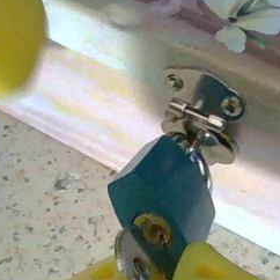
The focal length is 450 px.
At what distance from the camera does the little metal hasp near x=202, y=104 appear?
Looks like 112 millimeters.

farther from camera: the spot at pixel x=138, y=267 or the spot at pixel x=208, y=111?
That would be the spot at pixel x=208, y=111.

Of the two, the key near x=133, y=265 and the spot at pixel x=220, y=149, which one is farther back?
The spot at pixel x=220, y=149 lies farther out.

